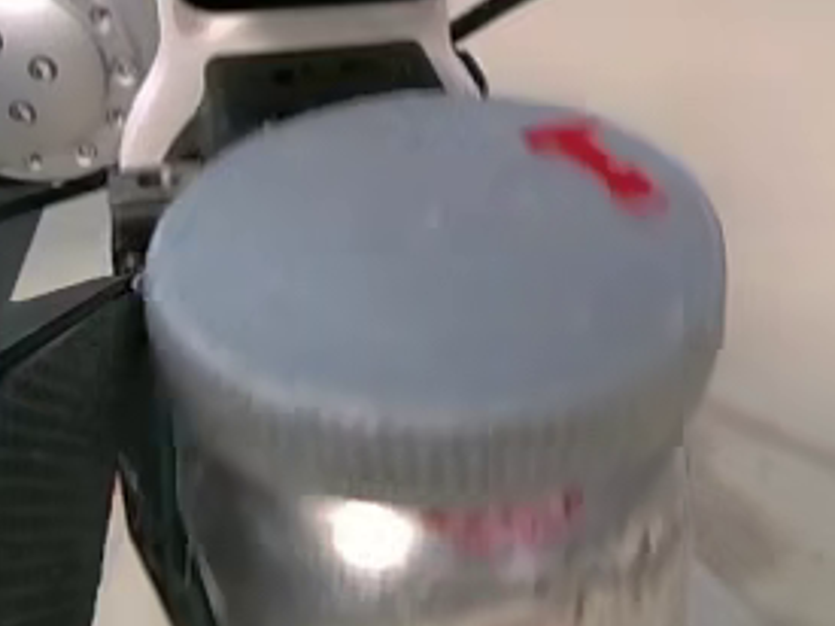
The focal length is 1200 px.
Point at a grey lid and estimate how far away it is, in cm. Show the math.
Position in the image: (417, 296)
Edge pixels: (147, 299), (724, 299)
Span in pixels = 724 - 147 = 577 px
Real span ≈ 4.5 cm
Distance from the camera = focal length * real span / span in pixels = 1200 * 4.5 / 577 = 9.4 cm
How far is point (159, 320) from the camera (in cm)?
9.2
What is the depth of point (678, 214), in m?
0.101
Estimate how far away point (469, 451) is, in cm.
8.2
